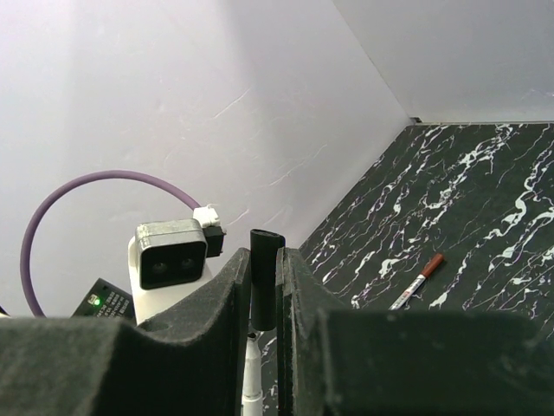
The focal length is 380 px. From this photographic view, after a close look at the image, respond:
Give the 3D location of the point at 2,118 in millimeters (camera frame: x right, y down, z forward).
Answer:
(-463, -151, 639)

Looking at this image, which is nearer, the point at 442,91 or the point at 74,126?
the point at 74,126

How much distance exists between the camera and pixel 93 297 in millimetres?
289

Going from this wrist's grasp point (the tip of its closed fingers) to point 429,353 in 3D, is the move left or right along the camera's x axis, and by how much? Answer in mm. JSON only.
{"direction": "right", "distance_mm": 18}

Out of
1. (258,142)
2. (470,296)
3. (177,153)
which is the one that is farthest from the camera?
(258,142)

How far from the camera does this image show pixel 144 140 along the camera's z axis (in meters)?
0.726

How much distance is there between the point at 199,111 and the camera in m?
0.753

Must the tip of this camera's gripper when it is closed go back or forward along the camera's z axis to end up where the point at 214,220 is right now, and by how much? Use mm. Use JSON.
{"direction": "forward", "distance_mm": 127}

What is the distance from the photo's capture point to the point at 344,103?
866mm

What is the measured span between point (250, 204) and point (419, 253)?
14.85 inches

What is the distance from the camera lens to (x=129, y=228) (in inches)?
29.33

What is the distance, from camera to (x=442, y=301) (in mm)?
508

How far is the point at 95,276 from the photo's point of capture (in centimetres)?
73.9

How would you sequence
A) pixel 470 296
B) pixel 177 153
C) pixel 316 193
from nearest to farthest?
pixel 470 296
pixel 177 153
pixel 316 193

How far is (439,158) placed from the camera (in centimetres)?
73.3

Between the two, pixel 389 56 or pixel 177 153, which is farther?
pixel 389 56

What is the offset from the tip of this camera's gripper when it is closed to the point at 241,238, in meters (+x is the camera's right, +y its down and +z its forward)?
(-0.075, 0.050, 0.686)

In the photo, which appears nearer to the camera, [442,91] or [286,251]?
[286,251]

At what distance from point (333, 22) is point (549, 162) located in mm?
519

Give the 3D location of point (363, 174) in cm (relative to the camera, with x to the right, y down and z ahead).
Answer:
(20.5, -7.9, 89.1)

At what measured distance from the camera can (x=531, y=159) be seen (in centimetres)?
57.5

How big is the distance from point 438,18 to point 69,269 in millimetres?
817

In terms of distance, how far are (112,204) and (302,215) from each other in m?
0.407

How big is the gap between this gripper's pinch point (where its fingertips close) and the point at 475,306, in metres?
0.425

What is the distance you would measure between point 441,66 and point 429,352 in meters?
0.818

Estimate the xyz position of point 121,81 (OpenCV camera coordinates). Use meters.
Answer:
(-0.284, -0.231, 0.693)

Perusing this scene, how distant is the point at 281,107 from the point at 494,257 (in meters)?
0.511
